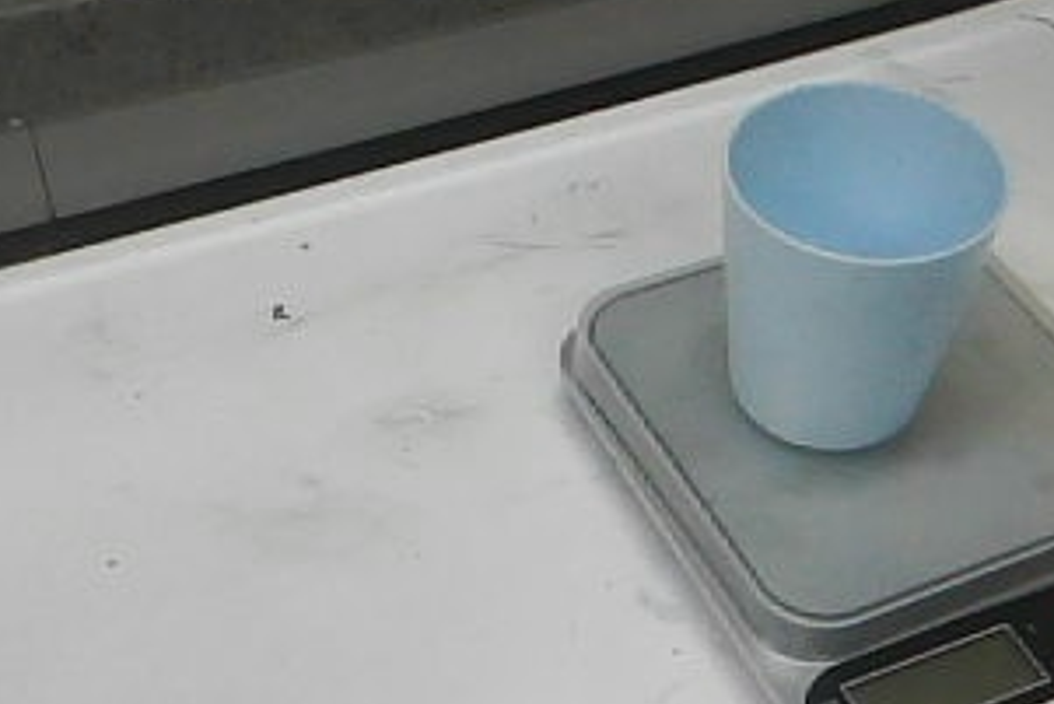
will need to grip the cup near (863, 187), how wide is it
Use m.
0.067 metres
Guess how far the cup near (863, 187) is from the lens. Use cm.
48.0 centimetres
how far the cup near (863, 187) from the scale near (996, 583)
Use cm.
11.6 centimetres
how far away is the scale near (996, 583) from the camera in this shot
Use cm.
47.4 centimetres
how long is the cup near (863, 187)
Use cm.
9.9 centimetres
